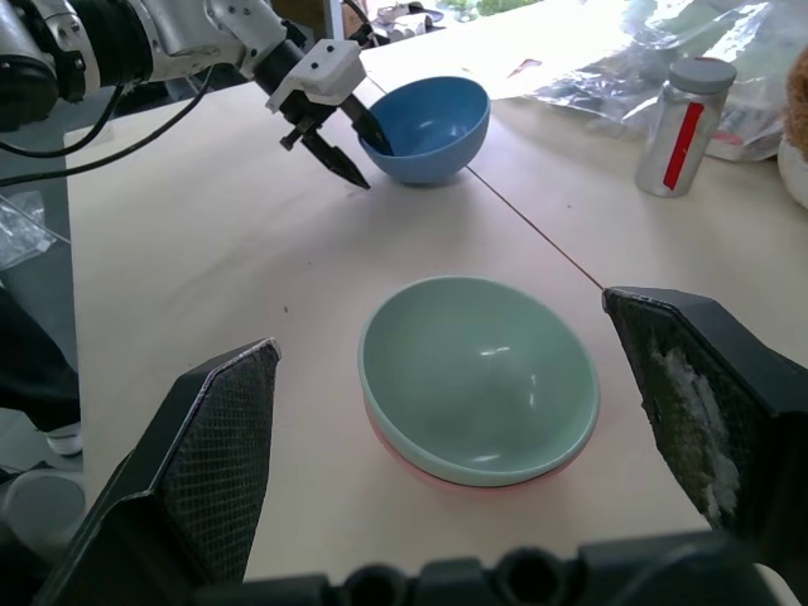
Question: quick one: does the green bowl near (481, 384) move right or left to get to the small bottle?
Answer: right

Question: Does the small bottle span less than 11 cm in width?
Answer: yes

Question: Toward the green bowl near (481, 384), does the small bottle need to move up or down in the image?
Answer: down

